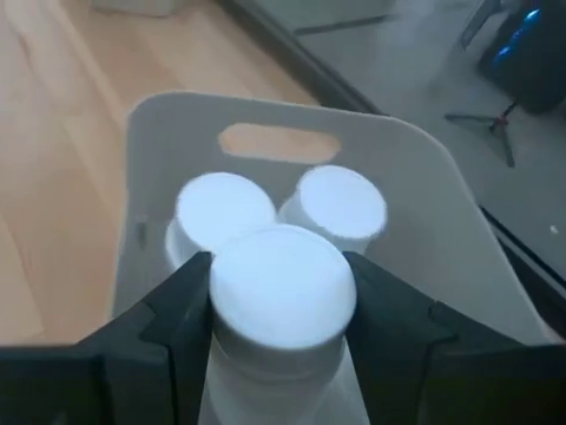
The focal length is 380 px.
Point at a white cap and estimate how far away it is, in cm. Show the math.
Position in the image: (224, 206)
Edge pixels: (166, 232), (260, 188)
Apparent size = sqrt((260 - 166)**2 + (232 - 188)**2) = 104 px
Real size ~ 3.9 cm
Distance from the camera = focal length * real size / apparent size = 380 * 3.9 / 104 = 14.2 cm
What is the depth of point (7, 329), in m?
0.166
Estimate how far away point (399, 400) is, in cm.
7.0
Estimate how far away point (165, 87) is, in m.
0.292
